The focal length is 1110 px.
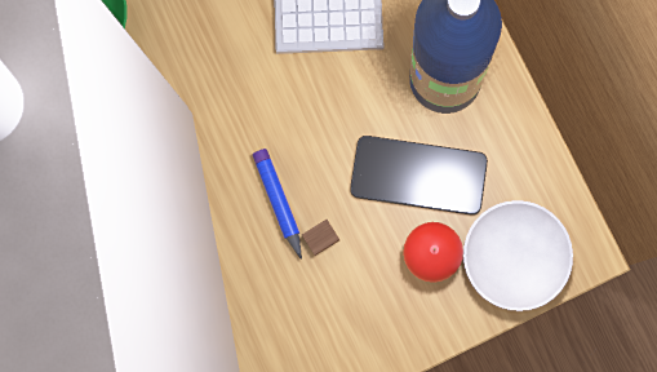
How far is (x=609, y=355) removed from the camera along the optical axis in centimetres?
207.2

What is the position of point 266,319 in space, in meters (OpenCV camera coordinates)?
(-0.071, 0.155, 1.302)

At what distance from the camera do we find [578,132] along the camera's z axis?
166.6cm

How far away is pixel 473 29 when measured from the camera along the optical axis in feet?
3.466

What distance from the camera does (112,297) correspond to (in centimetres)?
74.5

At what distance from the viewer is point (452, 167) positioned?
1.308 meters

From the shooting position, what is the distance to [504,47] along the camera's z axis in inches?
52.51

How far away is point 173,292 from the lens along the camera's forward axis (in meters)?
0.972

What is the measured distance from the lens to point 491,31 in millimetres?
1079

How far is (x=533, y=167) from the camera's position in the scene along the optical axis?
1.311m
